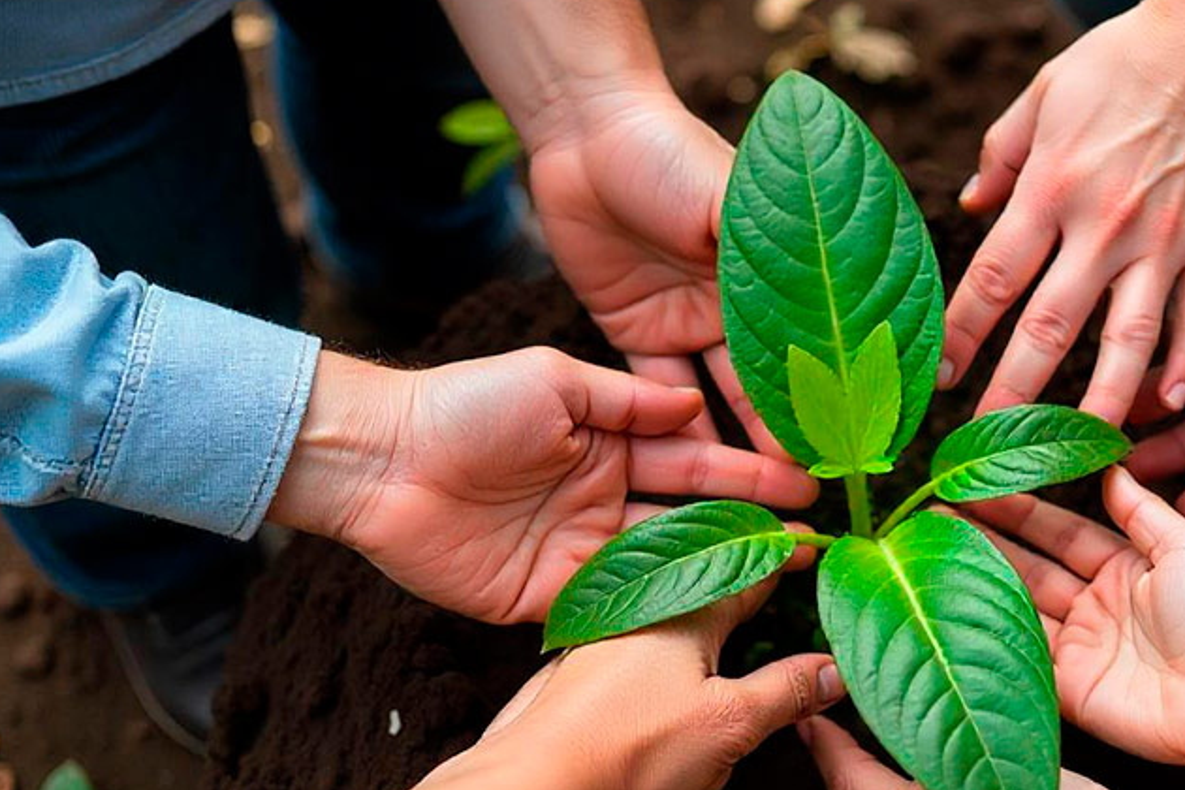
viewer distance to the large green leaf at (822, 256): 27.3 inches
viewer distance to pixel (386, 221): 40.6 inches
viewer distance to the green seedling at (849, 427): 26.9 inches
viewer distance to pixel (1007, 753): 23.6 inches
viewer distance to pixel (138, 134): 30.5 inches
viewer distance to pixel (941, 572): 25.5 inches
